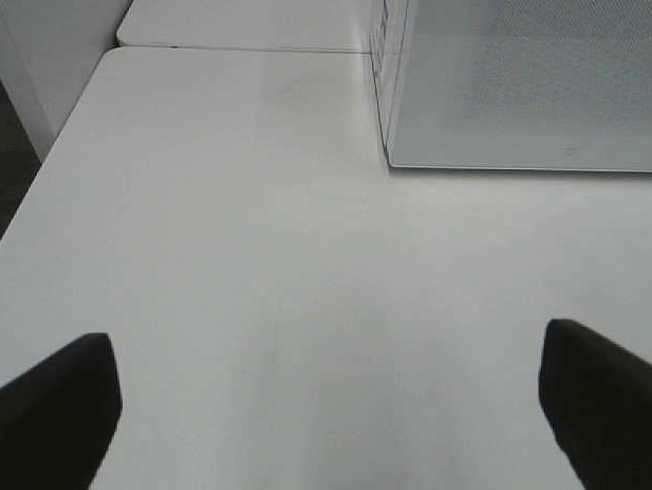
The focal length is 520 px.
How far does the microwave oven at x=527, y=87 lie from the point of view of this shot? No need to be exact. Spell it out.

Four hundred fifty-six millimetres.

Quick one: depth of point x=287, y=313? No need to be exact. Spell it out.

Four hundred twenty-two millimetres.

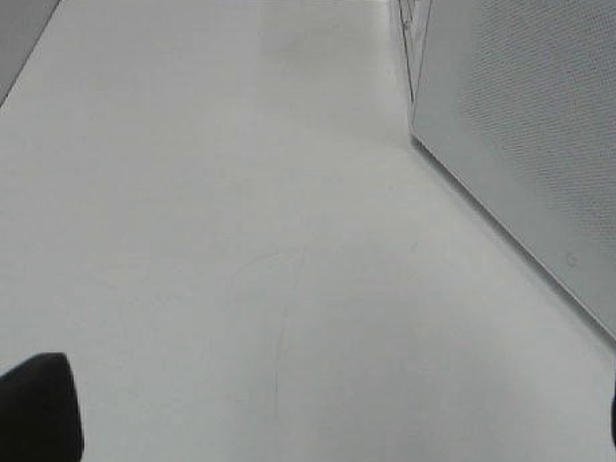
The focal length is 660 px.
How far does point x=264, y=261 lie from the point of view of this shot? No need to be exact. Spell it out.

Four hundred fifty-eight millimetres.

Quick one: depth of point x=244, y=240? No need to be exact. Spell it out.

Four hundred seventy-one millimetres.

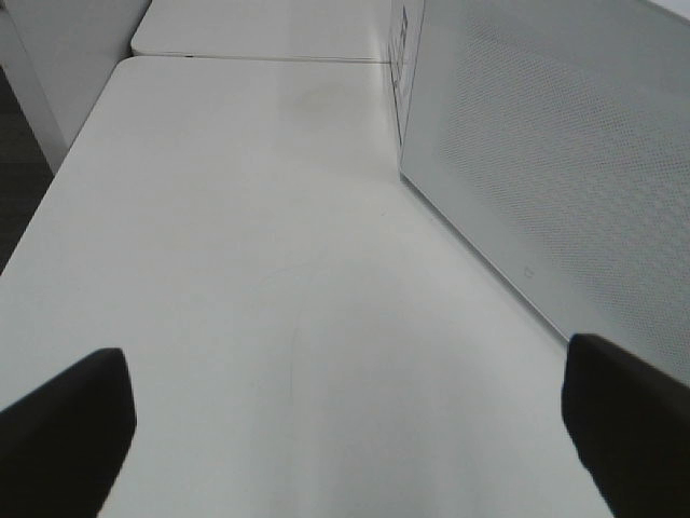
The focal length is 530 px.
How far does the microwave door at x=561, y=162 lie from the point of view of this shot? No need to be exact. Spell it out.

Three hundred fifty-three millimetres.

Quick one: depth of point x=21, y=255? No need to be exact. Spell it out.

Four hundred sixty millimetres.

